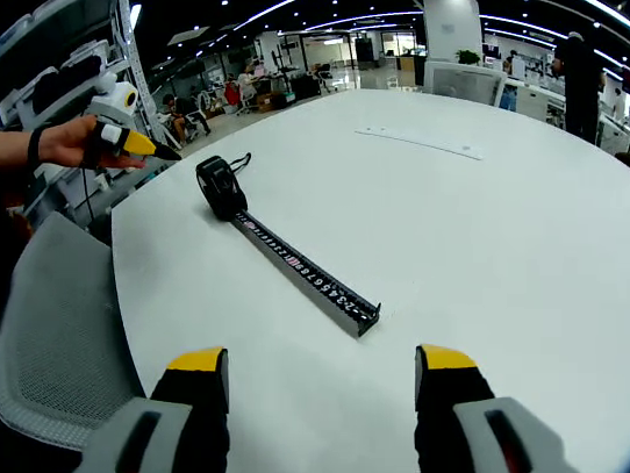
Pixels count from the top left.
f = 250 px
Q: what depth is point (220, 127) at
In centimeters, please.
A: 399.0 centimeters
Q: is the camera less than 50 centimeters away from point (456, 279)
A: yes
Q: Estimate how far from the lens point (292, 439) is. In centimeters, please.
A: 12.9 centimeters
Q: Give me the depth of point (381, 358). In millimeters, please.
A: 167 millimeters
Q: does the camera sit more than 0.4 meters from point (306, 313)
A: no
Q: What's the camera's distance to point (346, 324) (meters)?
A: 0.196 meters
